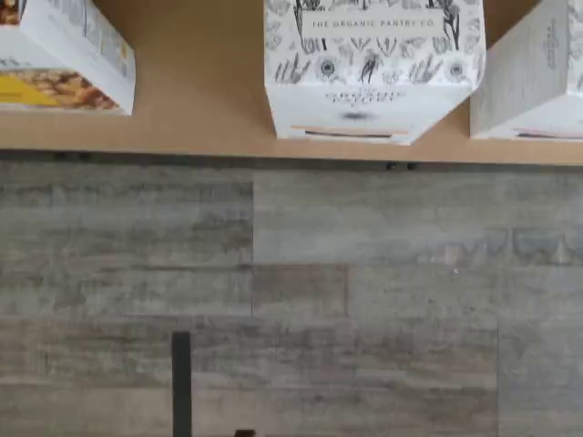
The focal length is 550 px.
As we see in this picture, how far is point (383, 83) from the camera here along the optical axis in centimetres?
30.8

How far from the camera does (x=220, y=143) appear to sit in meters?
0.488

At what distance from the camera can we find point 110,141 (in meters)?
0.489

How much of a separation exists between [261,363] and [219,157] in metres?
0.213

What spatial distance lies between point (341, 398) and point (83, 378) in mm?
259

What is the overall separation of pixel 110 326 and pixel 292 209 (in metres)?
0.218

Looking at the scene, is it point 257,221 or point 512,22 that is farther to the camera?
point 257,221

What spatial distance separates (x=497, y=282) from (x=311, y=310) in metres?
0.189

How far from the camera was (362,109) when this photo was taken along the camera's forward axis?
35.6cm

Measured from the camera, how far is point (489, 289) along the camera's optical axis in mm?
556

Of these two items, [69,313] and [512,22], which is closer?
[512,22]

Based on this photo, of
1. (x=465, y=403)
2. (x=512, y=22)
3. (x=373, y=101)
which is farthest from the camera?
(x=465, y=403)

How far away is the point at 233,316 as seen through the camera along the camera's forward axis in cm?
55.6

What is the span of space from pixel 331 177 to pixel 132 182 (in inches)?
7.97

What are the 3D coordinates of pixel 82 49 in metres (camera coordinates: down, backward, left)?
(-0.118, -0.366, 0.143)

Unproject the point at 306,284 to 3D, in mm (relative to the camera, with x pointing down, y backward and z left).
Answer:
(57, -557, -7)

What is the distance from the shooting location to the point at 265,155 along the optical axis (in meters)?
0.489

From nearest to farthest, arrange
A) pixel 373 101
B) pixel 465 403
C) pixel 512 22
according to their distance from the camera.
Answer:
1. pixel 373 101
2. pixel 512 22
3. pixel 465 403

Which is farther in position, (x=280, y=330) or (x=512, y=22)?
(x=280, y=330)

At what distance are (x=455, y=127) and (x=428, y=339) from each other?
0.696 ft

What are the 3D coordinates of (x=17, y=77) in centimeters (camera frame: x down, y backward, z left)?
(-10.1, -37.2, 19.0)

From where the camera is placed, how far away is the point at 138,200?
56.0 cm

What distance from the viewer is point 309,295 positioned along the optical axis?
0.556m
